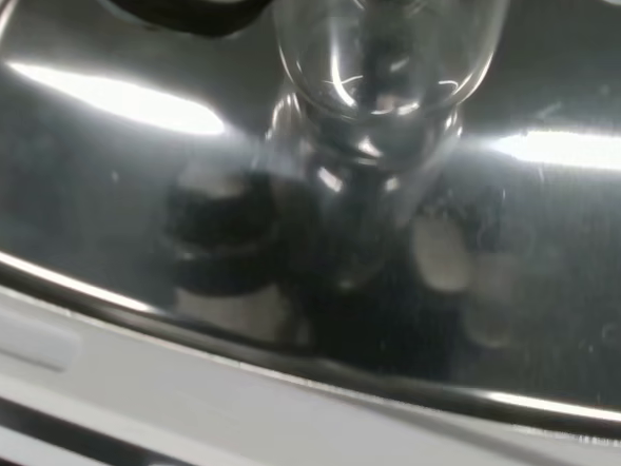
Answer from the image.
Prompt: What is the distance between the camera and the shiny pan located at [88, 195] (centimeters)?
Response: The depth is 16.5 centimeters.

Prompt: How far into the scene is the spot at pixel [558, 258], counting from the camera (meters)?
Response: Depth: 0.147 meters.

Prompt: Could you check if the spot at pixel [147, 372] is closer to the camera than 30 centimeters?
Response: Yep.

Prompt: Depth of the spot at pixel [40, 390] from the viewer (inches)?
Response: 5.8 inches.

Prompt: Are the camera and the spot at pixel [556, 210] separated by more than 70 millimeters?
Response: Yep.

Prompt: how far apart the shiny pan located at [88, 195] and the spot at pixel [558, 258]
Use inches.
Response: Close to 4.5 inches.

